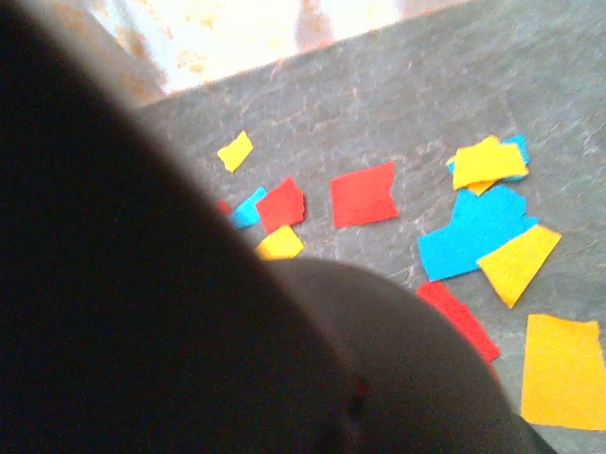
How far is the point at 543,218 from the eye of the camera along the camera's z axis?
0.915 feet

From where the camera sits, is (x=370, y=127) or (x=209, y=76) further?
(x=209, y=76)

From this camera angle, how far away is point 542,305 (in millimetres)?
252

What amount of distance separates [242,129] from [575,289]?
40.5 centimetres

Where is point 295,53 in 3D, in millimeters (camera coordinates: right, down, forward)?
(-16, -248, 536)

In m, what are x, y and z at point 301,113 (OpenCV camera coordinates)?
(-0.006, -0.137, 0.462)

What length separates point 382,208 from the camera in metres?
0.343

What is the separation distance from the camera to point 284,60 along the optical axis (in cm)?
54.0

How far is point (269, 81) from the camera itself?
52.7 cm

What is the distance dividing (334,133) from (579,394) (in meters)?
0.315

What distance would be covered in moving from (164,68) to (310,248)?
44.1 cm

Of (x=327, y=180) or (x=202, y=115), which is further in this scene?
(x=202, y=115)

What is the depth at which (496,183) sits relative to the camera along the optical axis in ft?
1.010

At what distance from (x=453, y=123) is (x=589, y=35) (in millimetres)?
143

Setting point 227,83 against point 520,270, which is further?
point 227,83

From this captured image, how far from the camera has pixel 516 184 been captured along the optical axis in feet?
0.986

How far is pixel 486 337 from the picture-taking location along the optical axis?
0.841 feet

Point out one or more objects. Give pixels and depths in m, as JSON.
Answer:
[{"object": "scraps", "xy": [363, 193], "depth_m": 0.361}]
